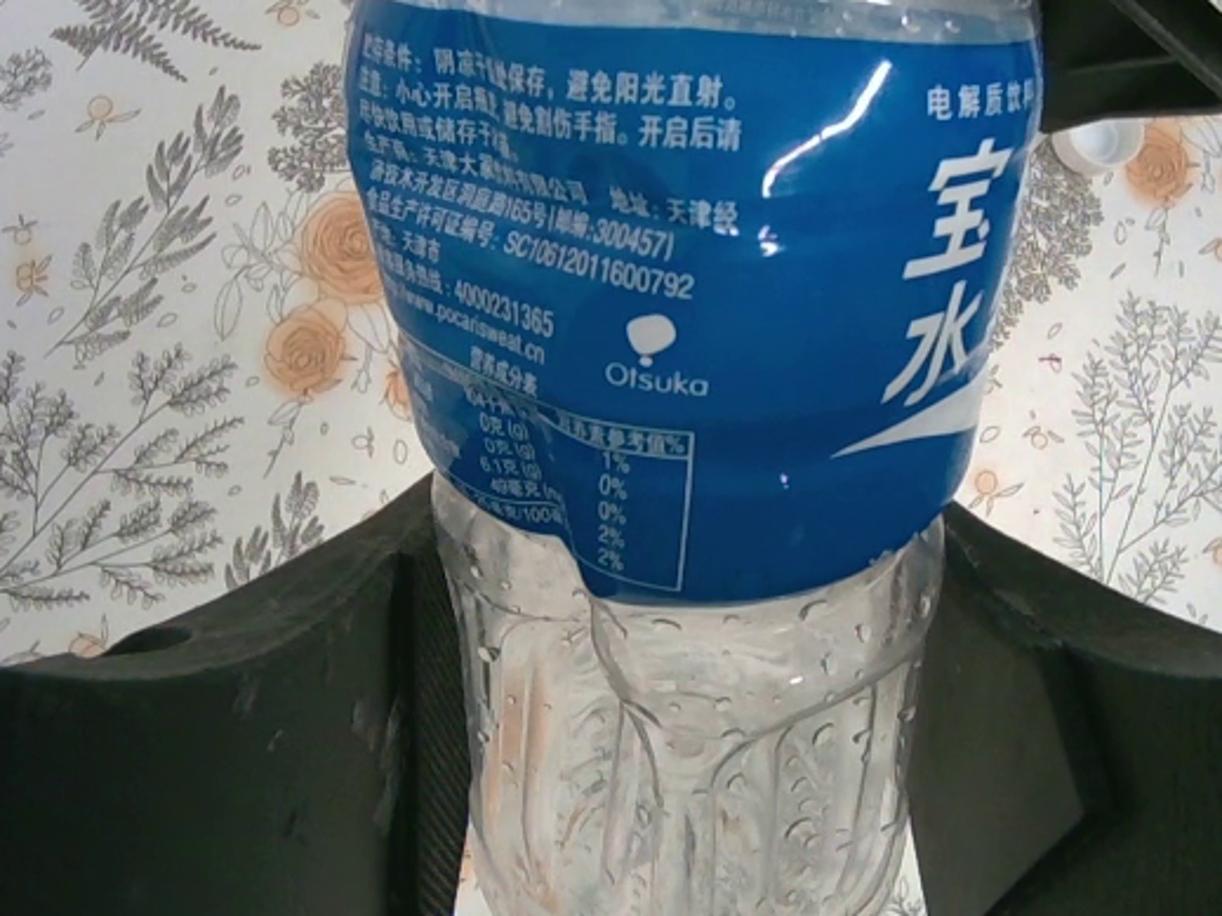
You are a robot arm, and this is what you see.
Input: Along the viewing direction, how far away is the bottle seen at [693, 90]?
Output: 6.0 centimeters
Input: Give me the width of the blue label, please.
Output: 5.2 centimeters
Input: What's the z-distance of the blue label from the camera?
Output: 6.3 centimeters
